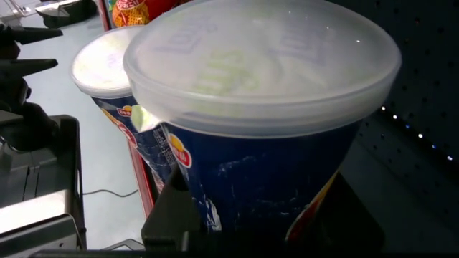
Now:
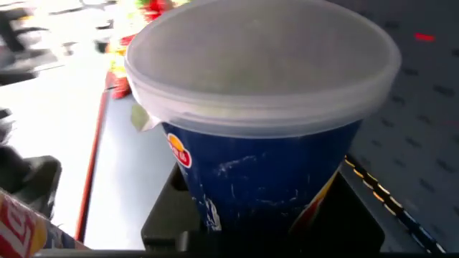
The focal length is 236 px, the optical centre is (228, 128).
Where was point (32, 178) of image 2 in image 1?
[60, 134]
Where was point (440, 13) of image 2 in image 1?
out of view
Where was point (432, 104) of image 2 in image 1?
[390, 19]
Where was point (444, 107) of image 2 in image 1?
[396, 18]
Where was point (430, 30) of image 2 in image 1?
out of view
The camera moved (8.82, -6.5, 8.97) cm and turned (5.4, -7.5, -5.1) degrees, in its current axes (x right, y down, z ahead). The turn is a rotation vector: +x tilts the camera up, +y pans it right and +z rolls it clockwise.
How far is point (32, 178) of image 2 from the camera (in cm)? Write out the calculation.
In image 1: (60, 134)
Lens distortion: small
With the camera's turn undone = (60, 134) rotated by (-5.4, 7.5, 5.1) degrees = (101, 142)
Disparity in x = 101 - 32 = 69 px
Pixels from centre = 101 - 228 = -127 px
Depth = (focal length * move right - pixels from centre * move ahead) / disparity = (236 * 8.82 - (-127) * 8.97) / 69 = (2081.52 - (-1139.19)) / 69 = 3220.71 / 69 = 46.7 cm
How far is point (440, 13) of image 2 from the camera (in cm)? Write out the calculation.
In image 1: out of view, so can't triangulate
Depth by eye: about 13.8 cm
